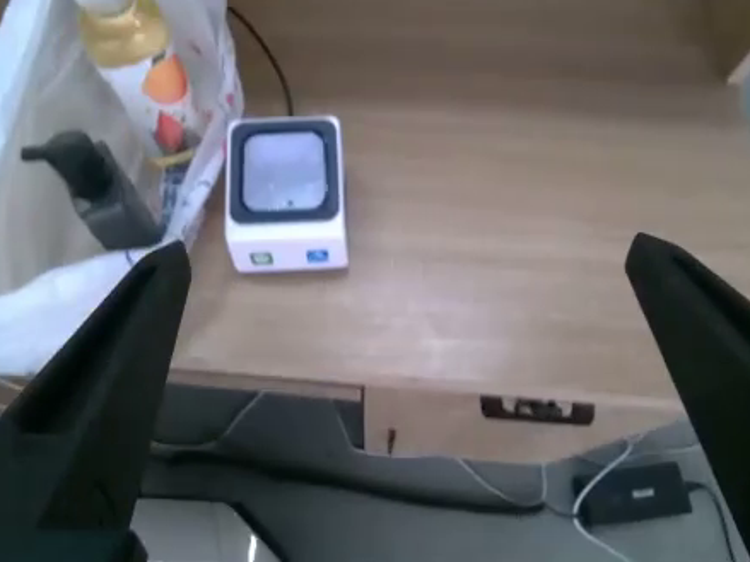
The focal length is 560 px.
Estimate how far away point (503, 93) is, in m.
0.566
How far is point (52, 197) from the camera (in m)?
0.470
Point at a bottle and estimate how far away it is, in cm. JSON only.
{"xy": [122, 24], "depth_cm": 40.3}
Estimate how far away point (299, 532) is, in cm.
107.2
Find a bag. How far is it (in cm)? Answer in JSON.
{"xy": [12, 270], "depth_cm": 42.4}
